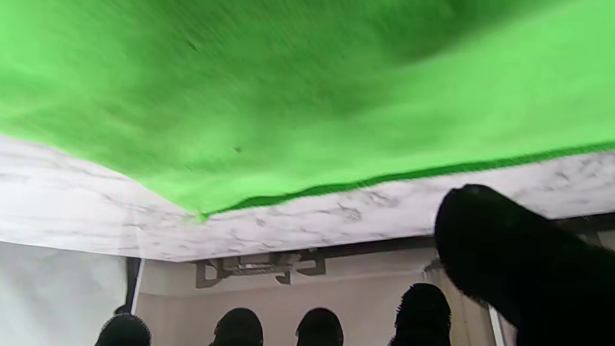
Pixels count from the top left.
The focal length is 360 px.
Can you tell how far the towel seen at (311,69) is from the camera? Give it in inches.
4.4 in.
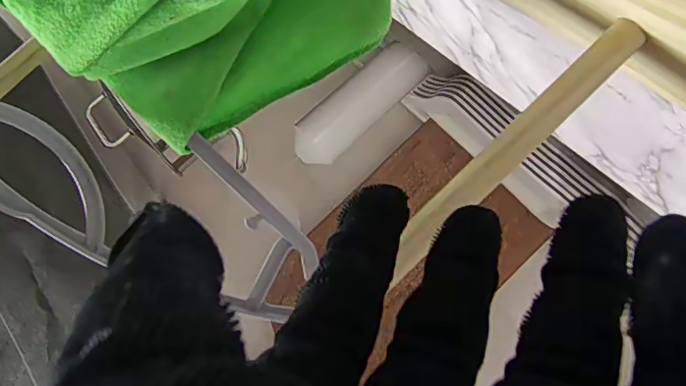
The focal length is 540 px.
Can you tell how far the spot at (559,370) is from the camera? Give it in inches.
4.3 in.
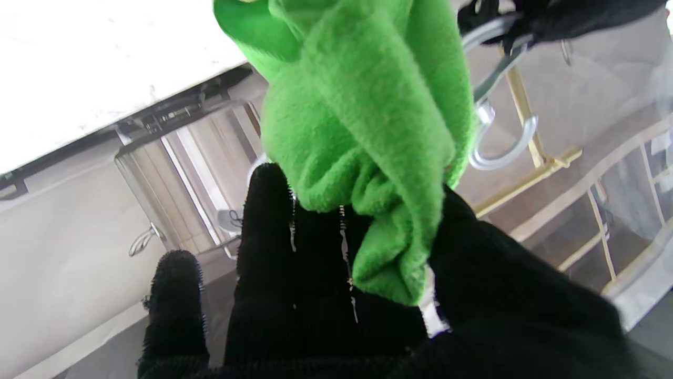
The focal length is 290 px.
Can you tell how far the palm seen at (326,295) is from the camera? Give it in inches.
3.8 in.
